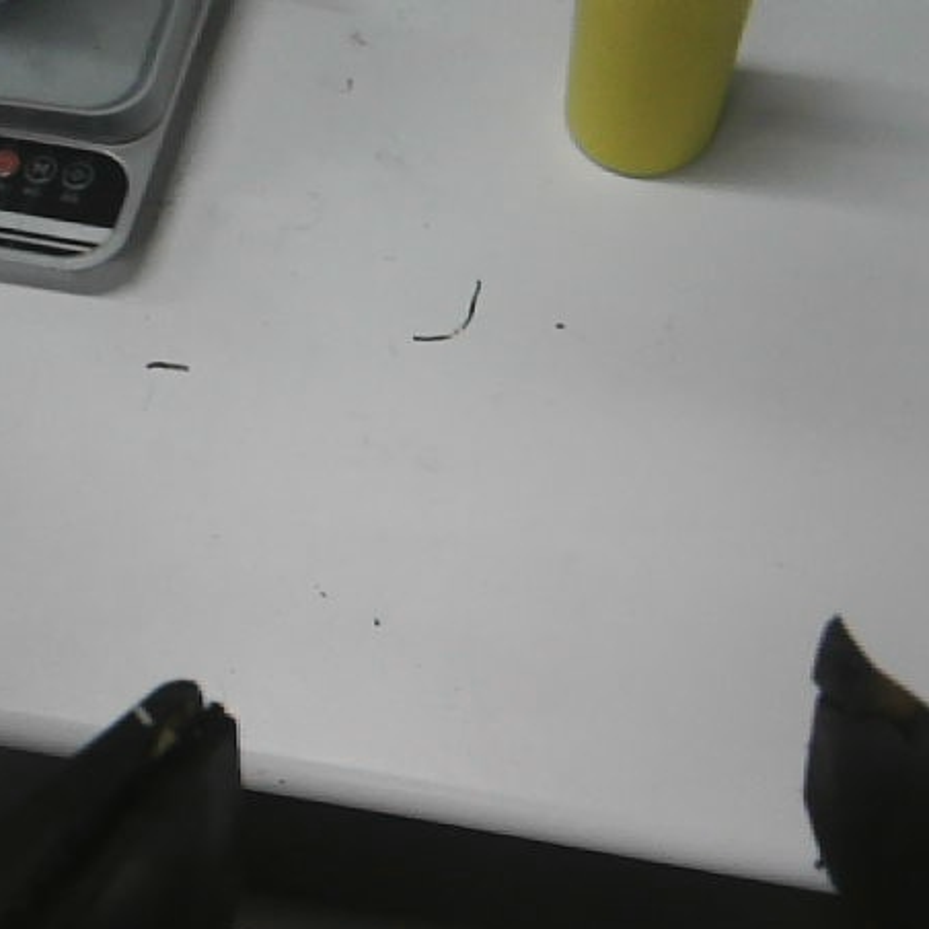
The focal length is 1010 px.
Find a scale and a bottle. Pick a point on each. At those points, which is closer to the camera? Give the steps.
Scale: pixel (13, 132), depth: about 39.3 cm
Bottle: pixel (652, 62), depth: about 35.3 cm
Comparison: 35.3 < 39.3
Closer to the camera: bottle
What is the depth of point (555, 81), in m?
0.43
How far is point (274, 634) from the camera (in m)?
0.34
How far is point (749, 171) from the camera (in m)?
0.41
